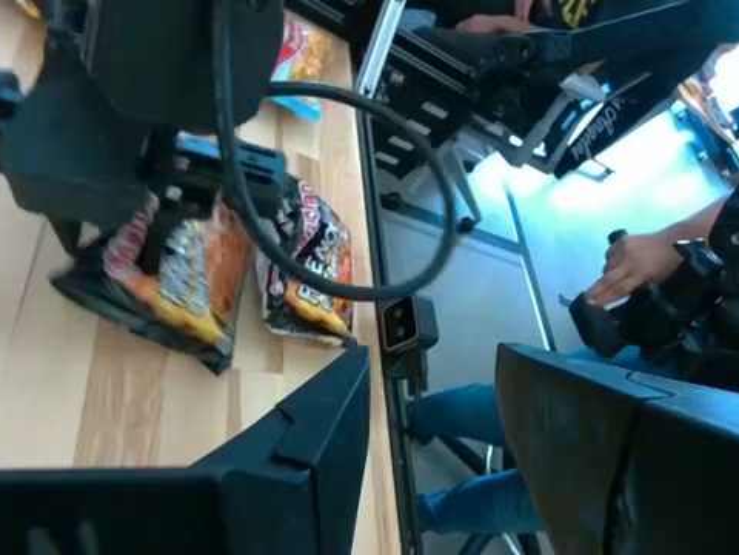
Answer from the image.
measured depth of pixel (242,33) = 17.5 cm
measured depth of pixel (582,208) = 340.0 cm
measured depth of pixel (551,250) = 287.9 cm
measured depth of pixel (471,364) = 201.9 cm
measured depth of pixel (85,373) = 31.8 cm
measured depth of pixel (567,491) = 7.3 cm
